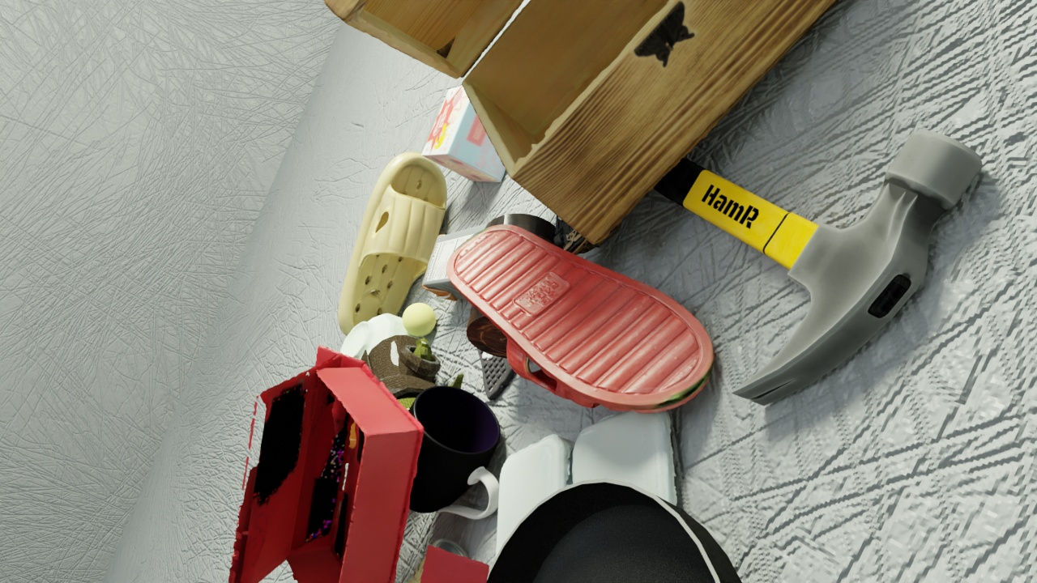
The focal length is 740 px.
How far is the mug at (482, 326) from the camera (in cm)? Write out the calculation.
Opposite edges: (530, 214), (473, 345)
True size ≈ 13.1 cm
Apparent size = √((530 − 473)² + (345 − 214)²) = 143 px
Distance from the camera = focal length × true size / apparent size = 740 × 13.1 / 143 = 67.8 cm
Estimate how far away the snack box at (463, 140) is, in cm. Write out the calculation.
Opposite edges: (450, 88), (498, 182)
True size ≈ 12.8 cm
Apparent size = √((498 − 450)² + (182 − 88)²) = 106 px
Distance from the camera = focal length × true size / apparent size = 740 × 12.8 / 106 = 89.4 cm
